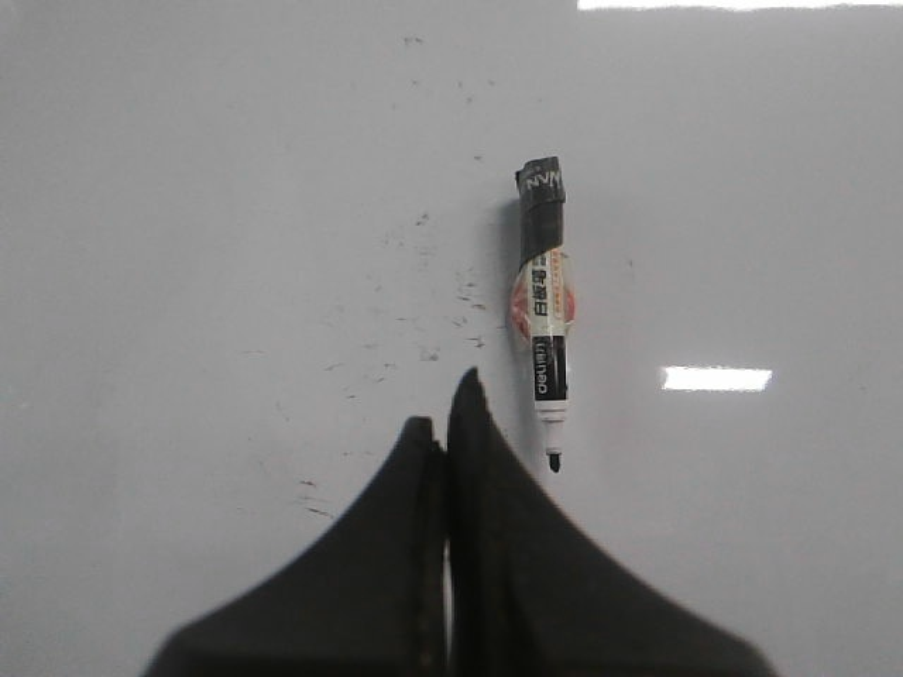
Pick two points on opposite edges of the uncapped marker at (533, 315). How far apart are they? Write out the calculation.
Actual span ≈ 2.9 cm
Endpoints: (510, 315), (574, 315)
Span in the image = 574 - 510 = 64 px
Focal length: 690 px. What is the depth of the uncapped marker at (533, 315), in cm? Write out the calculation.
Distance from the camera = focal length × actual span / span in the image = 690 × 2.9 / 64 = 31.3 cm
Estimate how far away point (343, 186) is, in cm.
34.2
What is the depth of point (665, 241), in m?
0.331
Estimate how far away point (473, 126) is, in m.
0.344
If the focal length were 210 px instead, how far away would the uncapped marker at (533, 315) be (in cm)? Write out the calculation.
Distance from the camera = focal length × actual span / span in the image = 210 × 2.9 / 64 = 9.5 cm
